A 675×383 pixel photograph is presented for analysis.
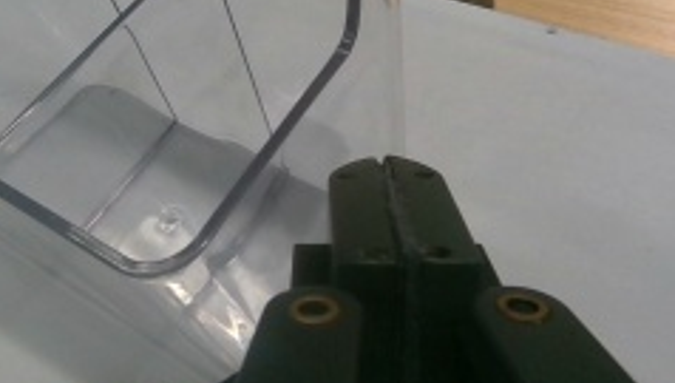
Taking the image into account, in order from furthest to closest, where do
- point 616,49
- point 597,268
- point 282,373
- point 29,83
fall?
1. point 29,83
2. point 616,49
3. point 597,268
4. point 282,373

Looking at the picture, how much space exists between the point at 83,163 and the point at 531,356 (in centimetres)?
16.9

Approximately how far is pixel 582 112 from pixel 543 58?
0.94 inches

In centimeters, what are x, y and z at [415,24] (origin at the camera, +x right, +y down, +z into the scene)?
(2.6, -5.7, 20.8)

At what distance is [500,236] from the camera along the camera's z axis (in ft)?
0.537

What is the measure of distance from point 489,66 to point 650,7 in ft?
0.253

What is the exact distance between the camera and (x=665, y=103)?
17.8cm

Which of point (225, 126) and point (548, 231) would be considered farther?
point (225, 126)

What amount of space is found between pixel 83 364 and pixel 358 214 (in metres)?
0.105

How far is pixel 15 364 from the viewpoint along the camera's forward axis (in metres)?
0.161

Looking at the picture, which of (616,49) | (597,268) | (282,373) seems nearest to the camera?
(282,373)

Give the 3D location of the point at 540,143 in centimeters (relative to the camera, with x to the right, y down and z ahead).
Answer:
(5.8, -1.4, 17.7)

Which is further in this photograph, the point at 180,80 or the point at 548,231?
the point at 180,80

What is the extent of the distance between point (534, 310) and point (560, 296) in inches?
3.47

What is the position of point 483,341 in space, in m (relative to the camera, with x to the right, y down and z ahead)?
(0.016, 0.017, 0.069)

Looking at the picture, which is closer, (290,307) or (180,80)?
(290,307)

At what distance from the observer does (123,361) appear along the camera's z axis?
0.516ft

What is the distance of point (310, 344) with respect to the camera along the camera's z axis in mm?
65

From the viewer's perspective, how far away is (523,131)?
18.0 centimetres

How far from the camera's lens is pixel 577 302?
15.1 cm

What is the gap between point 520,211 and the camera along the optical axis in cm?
16.7

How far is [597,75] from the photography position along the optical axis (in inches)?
7.38

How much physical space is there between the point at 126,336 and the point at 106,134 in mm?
72
